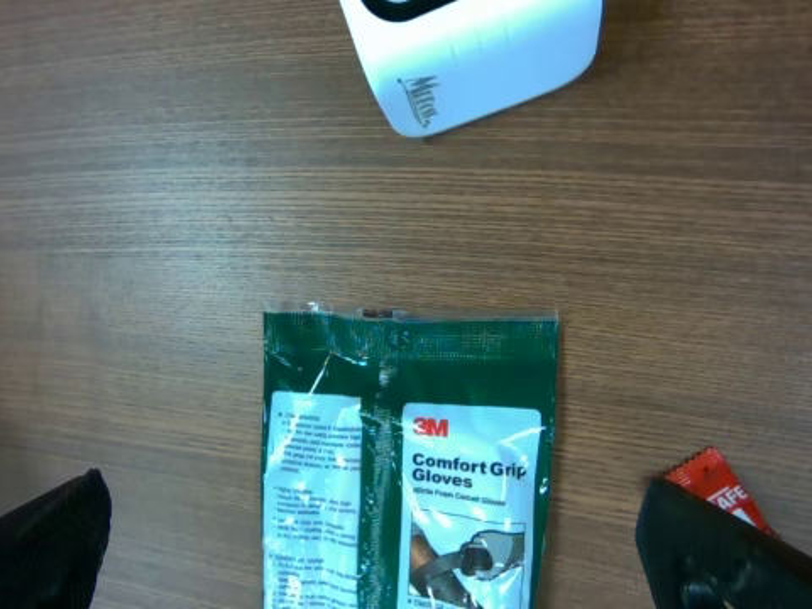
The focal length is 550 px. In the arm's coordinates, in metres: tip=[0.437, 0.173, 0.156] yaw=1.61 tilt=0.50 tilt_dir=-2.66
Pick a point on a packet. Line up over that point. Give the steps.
Packet: at (410, 400)
Spot straight below the gripper: (454, 389)
Error right in the picture: about -0.019 m
Error up in the picture: about -0.006 m
Picture right, in the arm's axes = (cos(yaw), sin(yaw)) = (cos(1.61), sin(1.61)) = (-0.039, 0.999)
Picture up, in the arm's axes = (-sin(yaw), cos(yaw)) = (-0.999, -0.039)
Move = error right * picture right + error up * picture up = -0.019 * (-0.039, 0.999) + (-0.006) * (-0.999, -0.039) = (0.007, -0.019) m
New position = tip + move = (0.437, 0.173) + (0.007, -0.019) = (0.444, 0.154) m
Distance to move = sqrt(0.007^2 + (-0.019)^2) = 0.02025 m
Lined up before moving (within 0.02 m)? 0.02025 >= 0.02, so no
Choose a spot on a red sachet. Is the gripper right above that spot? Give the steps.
Red sachet: at (704, 474)
Spot straight below the gripper: (454, 389)
Error right in the picture: about 0.103 m
Error up in the picture: about -0.033 m
Picture right, in the arm's axes = (cos(yaw), sin(yaw)) = (cos(1.61), sin(1.61)) = (-0.039, 0.999)
Picture up, in the arm's axes = (-sin(yaw), cos(yaw)) = (-0.999, -0.039)
Move = error right * picture right + error up * picture up = 0.103 * (-0.039, 0.999) + (-0.033) * (-0.999, -0.039) = (0.029, 0.104) m
New position = tip + move = (0.437, 0.173) + (0.029, 0.104) = (0.466, 0.277) m
Distance to move = sqrt(0.029^2 + 0.104^2) = 0.108 m
Lined up (within 0.02 m)? 0.108 >= 0.02, so no
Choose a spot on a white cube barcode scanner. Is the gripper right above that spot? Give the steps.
White cube barcode scanner: at (464, 58)
Spot straight below the gripper: (454, 389)
Error right in the picture: about 0.008 m
Error up in the picture: about 0.127 m
Picture right, in the arm's axes = (cos(yaw), sin(yaw)) = (cos(1.61), sin(1.61)) = (-0.039, 0.999)
Picture up, in the arm's axes = (-sin(yaw), cos(yaw)) = (-0.999, -0.039)
Move = error right * picture right + error up * picture up = 0.008 * (-0.039, 0.999) + 0.127 * (-0.999, -0.039) = (-0.127, 0.003) m
New position = tip + move = (0.437, 0.173) + (-0.127, 0.003) = (0.310, 0.176) m
Distance to move = sqrt((-0.127)^2 + 0.003^2) = 0.127 m
Lined up (within 0.02 m)? 0.127 >= 0.02, so no
